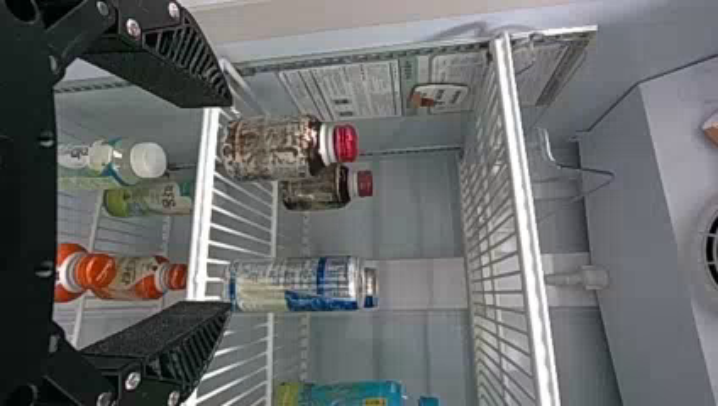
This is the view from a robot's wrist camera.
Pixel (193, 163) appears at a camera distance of 68 centimeters.
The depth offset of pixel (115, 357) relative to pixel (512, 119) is -20 centimeters.
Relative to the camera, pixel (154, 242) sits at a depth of 69 centimeters.
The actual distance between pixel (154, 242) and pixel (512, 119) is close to 66 centimeters.
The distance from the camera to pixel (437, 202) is 66 centimeters.
